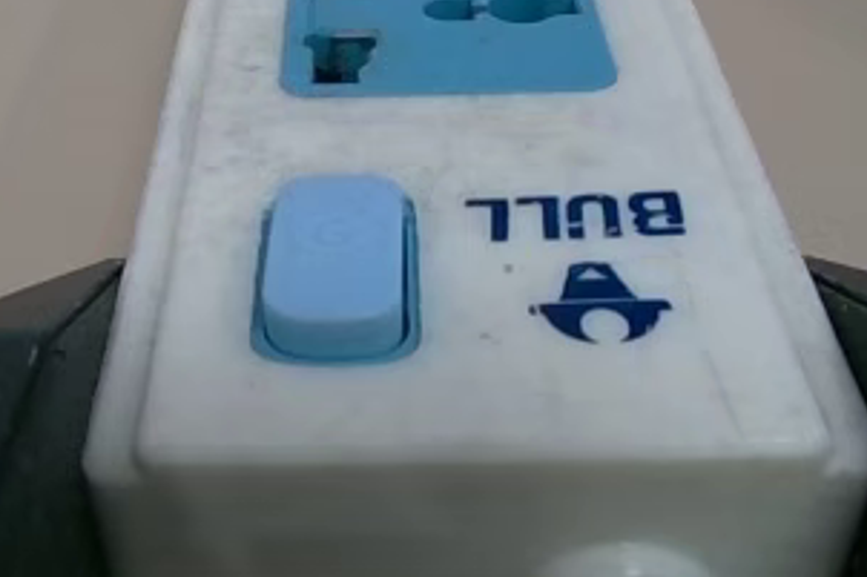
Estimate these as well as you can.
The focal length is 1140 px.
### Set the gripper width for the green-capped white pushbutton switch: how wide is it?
There isn't a green-capped white pushbutton switch in this view.

### Find a pale blue rocker switch. Give the pixel, then the depth in inches.
(340,262), 3.3 in

